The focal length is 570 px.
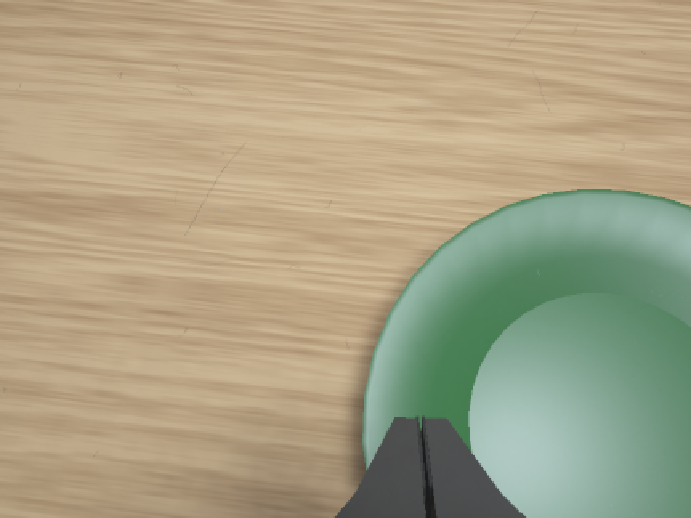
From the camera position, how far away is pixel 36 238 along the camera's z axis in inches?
12.05

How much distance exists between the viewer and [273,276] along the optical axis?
0.956 feet

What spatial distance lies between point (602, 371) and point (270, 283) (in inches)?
6.60

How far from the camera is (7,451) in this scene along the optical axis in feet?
0.881

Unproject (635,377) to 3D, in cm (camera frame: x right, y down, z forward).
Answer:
(13.7, 5.6, 26.0)

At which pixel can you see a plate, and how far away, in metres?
(605,380), 0.260 metres

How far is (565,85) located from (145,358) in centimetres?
27.2

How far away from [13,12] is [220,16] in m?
0.127

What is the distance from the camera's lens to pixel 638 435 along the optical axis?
0.823 feet

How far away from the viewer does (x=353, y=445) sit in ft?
0.855

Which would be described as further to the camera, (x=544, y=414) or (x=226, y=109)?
(x=226, y=109)

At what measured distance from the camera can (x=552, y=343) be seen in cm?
26.8

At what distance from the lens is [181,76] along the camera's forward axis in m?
0.337

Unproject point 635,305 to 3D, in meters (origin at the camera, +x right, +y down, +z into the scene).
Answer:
(0.143, 0.023, 0.272)

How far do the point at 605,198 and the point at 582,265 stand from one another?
0.035m

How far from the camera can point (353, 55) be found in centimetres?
33.6
